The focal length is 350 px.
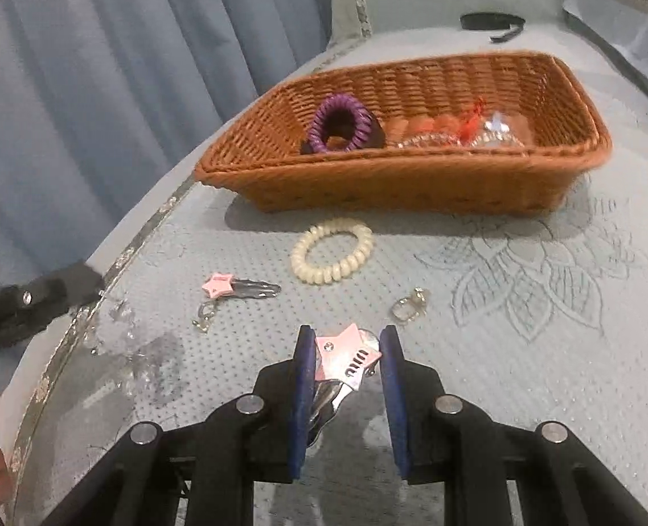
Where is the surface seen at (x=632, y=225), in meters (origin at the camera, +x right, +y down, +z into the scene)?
(0.203, -0.024, 0.164)

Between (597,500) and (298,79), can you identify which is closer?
(597,500)

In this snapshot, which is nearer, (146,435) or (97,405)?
(146,435)

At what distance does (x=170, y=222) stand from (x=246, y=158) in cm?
12.1

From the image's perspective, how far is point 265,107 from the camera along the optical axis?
32.6 centimetres

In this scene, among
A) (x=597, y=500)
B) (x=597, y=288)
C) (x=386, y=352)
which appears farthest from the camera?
(x=597, y=288)

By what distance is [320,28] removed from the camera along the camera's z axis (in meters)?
1.016

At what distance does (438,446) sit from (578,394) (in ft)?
0.340

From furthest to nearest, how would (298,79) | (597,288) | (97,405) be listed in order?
1. (298,79)
2. (97,405)
3. (597,288)

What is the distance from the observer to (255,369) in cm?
18.9

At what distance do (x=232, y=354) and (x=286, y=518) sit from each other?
103 millimetres

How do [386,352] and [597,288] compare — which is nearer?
[386,352]

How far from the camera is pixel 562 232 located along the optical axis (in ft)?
0.597

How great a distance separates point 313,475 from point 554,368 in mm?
121

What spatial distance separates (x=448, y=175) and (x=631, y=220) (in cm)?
13.9

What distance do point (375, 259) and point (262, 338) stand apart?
85 millimetres

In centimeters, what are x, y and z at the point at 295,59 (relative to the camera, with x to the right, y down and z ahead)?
(-9.3, -59.0, 90.1)

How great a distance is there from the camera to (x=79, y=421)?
0.198 metres

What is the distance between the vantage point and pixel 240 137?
0.981ft

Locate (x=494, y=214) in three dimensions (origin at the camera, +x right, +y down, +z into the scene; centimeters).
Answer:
(11.2, -3.2, 21.0)

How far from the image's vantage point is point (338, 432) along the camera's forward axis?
5.85 inches

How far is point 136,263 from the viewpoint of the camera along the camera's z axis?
32.2cm

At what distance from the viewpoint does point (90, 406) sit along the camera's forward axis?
0.206m
